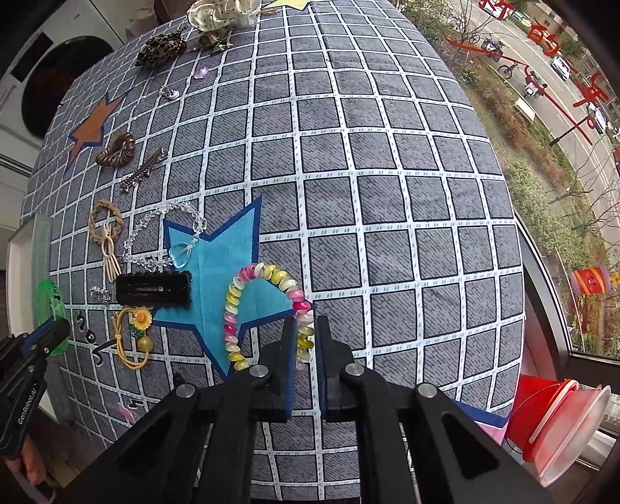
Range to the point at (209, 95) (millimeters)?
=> 185 mm
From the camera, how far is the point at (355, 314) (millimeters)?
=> 157 mm
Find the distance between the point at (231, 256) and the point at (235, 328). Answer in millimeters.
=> 52 mm
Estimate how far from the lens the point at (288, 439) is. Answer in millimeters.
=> 150 mm
